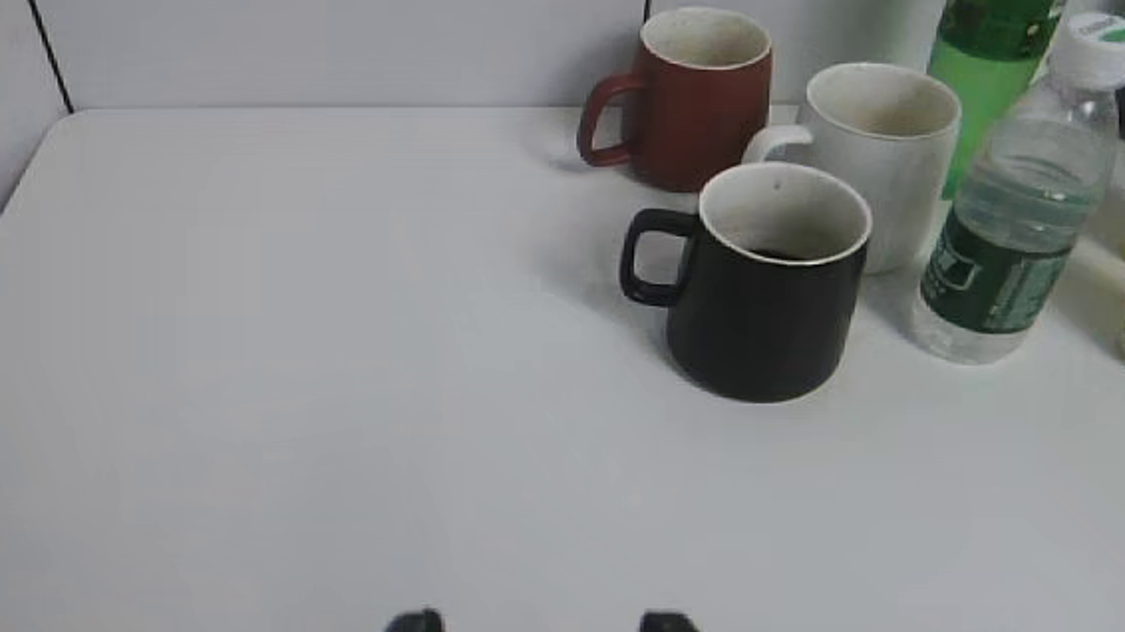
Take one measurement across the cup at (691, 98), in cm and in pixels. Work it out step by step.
True span ≈ 9.1 cm
Endpoints: (623, 76), (765, 122)
Span in pixels = √((765 − 623)² + (122 − 76)²) = 149 px
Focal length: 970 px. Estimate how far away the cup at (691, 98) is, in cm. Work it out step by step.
Distance = focal length × true span ÷ span in pixels = 970 × 9.1 ÷ 149 = 59.2 cm
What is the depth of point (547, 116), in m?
0.674
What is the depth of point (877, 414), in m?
0.486
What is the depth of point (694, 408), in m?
0.487
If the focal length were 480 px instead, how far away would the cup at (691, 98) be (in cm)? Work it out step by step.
Distance = focal length × true span ÷ span in pixels = 480 × 9.1 ÷ 149 = 29.3 cm
